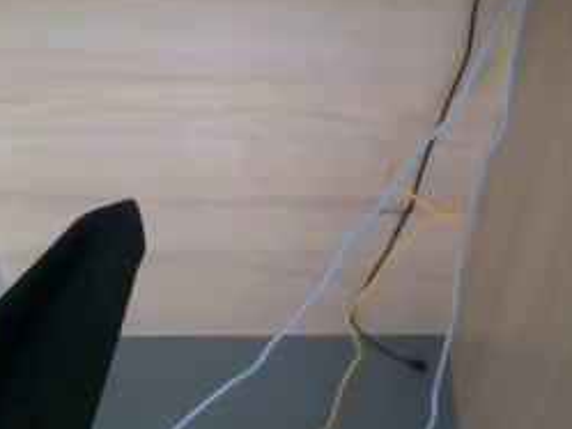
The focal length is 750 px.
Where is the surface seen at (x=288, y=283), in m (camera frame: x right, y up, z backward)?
(0.008, -0.106, -1.174)

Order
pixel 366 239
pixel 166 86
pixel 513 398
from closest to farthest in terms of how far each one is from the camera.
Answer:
pixel 513 398 → pixel 166 86 → pixel 366 239

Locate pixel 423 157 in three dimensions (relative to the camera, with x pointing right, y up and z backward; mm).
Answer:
(180, 73, -978)

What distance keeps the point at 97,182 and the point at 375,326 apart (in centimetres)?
48.6

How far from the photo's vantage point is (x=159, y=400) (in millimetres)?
1207

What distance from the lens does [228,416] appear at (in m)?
1.180

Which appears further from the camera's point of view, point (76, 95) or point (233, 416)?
point (233, 416)

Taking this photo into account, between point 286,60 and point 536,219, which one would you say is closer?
point 536,219

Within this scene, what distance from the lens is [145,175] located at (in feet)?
3.398

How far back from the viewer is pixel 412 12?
842mm

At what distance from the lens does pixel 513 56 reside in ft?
2.766

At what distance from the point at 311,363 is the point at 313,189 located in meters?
0.333

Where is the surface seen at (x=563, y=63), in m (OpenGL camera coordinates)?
(0.259, 0.140, -0.693)

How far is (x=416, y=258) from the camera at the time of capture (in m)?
1.114

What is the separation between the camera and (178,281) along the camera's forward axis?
118.3cm

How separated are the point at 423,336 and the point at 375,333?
3.16 inches

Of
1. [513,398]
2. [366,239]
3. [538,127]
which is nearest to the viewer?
[538,127]

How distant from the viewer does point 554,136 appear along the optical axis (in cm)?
72.1

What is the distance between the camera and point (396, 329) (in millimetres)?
1236

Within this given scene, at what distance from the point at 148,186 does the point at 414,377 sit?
507 millimetres

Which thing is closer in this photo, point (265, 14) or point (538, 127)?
point (538, 127)

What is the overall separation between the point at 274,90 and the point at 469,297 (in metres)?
0.408

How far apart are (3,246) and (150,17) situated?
1.490 feet
